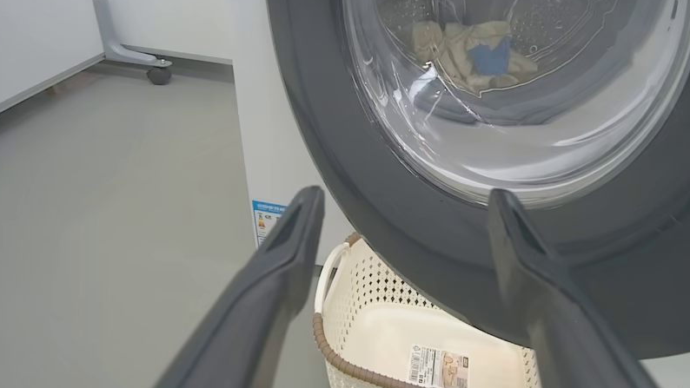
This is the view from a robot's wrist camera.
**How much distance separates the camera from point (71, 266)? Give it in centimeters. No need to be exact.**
75

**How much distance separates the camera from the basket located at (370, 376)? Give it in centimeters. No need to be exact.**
43

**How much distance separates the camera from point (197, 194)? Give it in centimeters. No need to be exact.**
89

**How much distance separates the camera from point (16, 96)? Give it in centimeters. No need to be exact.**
109

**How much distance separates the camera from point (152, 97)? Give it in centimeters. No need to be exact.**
122

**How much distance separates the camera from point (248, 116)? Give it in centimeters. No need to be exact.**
55

